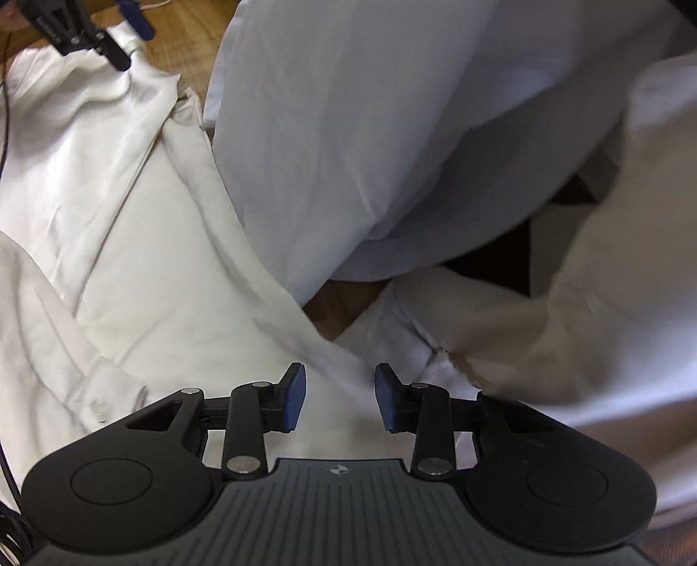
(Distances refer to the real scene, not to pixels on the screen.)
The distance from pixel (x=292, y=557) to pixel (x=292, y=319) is 0.13 m.
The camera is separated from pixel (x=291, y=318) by 0.17 m.
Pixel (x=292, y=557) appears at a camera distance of 0.04 m.
